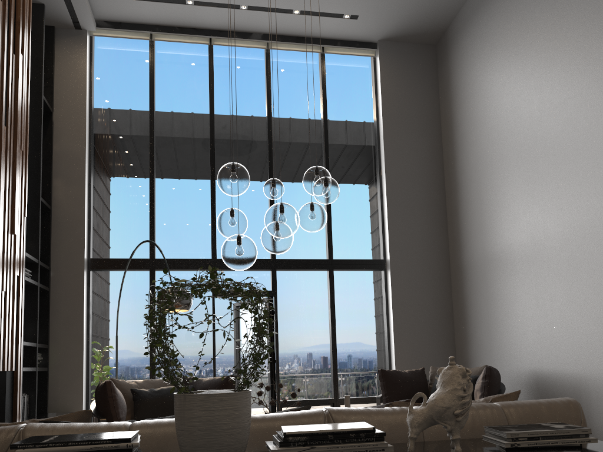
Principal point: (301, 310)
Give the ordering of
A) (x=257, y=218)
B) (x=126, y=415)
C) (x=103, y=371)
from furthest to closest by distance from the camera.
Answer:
1. (x=257, y=218)
2. (x=103, y=371)
3. (x=126, y=415)

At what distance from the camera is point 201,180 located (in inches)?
298

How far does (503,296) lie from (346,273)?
2323mm

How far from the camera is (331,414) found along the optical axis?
1761 millimetres

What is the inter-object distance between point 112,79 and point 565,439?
7.88 metres

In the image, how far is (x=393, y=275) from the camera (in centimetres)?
764

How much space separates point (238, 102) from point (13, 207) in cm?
393

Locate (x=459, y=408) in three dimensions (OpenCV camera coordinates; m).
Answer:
(0.46, 0.29, 1.51)

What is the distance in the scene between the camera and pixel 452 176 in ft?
25.3

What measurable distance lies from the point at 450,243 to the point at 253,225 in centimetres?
298

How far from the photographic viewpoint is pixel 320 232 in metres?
7.79

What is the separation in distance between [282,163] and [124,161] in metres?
2.30

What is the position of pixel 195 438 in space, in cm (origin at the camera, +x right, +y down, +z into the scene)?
(-28, 34, 135)

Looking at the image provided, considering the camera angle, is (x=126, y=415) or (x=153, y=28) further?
(x=153, y=28)

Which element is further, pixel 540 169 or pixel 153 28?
pixel 153 28

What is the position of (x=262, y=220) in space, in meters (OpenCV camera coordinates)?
(-0.58, -1.32, 7.66)

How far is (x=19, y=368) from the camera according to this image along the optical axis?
5198 mm

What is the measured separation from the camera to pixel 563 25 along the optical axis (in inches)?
207

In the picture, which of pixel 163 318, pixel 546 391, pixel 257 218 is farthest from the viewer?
pixel 257 218

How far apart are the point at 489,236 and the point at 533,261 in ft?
3.31

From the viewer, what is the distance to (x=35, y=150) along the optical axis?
6476 millimetres

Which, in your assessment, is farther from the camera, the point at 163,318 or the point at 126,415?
the point at 126,415

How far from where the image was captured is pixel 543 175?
221 inches
